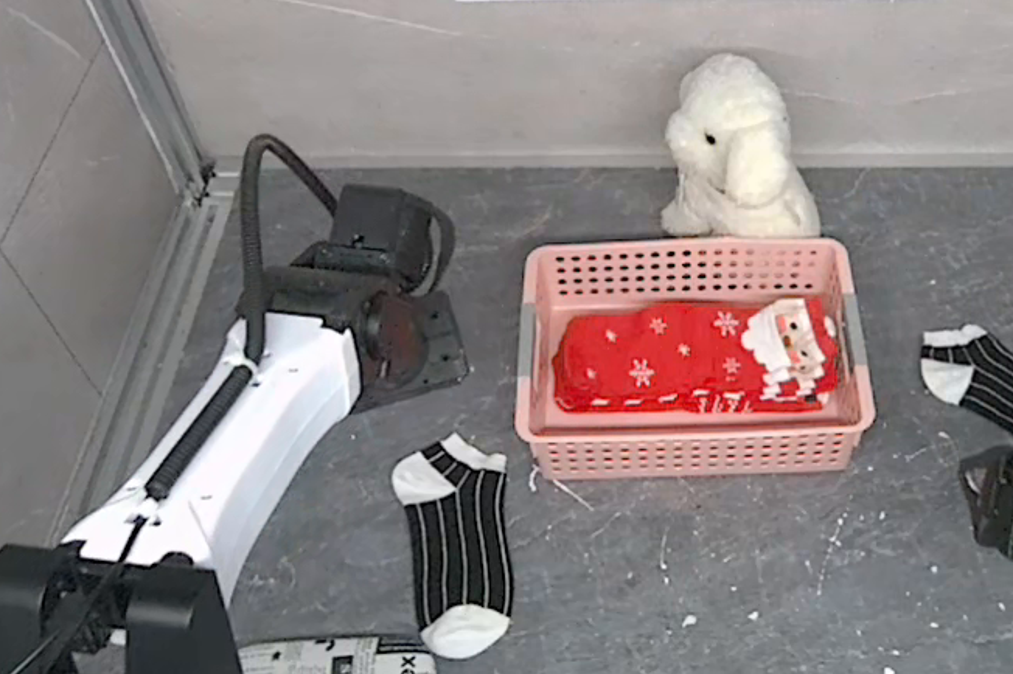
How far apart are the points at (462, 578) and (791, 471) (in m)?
0.29
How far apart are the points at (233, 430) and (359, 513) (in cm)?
46.1
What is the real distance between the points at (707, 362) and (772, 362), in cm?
5.8
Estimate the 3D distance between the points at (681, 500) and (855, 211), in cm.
38.4
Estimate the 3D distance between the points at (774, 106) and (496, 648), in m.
0.51
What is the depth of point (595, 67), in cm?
117.7
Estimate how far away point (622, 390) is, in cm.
100.4
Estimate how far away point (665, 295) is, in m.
1.10
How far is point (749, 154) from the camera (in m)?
0.98
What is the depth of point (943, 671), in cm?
88.4
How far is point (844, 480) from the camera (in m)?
0.99
